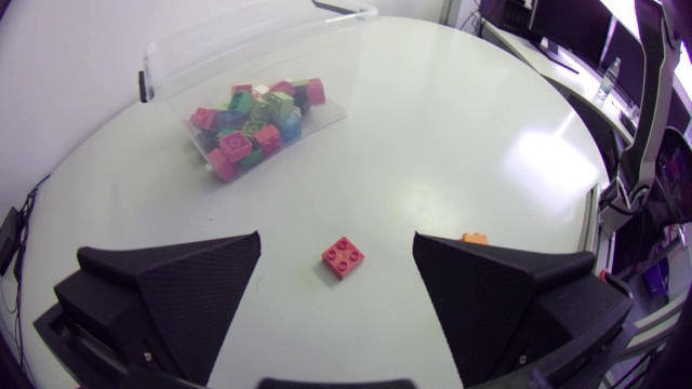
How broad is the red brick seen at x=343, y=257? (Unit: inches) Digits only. 1.3
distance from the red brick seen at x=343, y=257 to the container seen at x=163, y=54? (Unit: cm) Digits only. 35.6
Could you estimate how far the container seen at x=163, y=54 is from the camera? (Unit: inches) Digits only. 9.9
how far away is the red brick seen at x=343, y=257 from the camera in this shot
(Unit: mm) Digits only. 236
